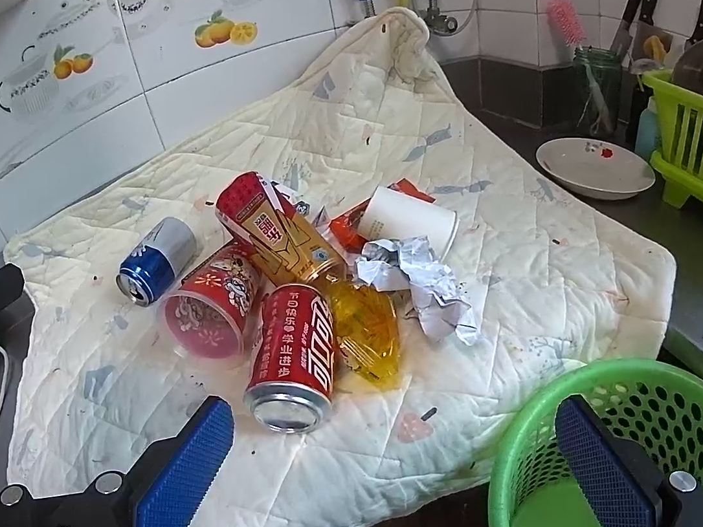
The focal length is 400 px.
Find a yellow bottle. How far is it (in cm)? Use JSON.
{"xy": [368, 338], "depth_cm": 32.1}
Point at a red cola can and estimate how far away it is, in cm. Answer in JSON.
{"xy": [295, 357], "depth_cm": 26.9}
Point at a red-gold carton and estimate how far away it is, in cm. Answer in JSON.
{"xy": [276, 229], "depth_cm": 35.3}
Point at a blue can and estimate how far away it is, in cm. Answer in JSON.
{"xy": [156, 261], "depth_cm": 41.8}
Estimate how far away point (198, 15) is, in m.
0.440
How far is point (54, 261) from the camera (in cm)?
46.4
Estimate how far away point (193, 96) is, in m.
0.509
